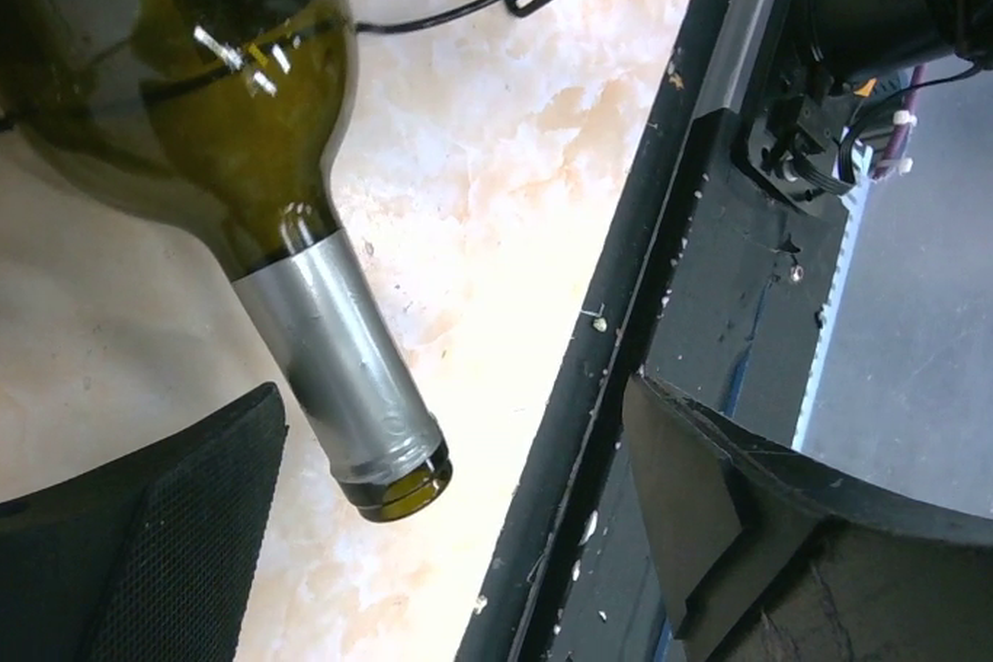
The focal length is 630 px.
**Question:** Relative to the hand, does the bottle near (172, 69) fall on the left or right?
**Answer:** Left.

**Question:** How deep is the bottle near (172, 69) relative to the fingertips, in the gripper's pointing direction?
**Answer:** Approximately 2.4 cm.

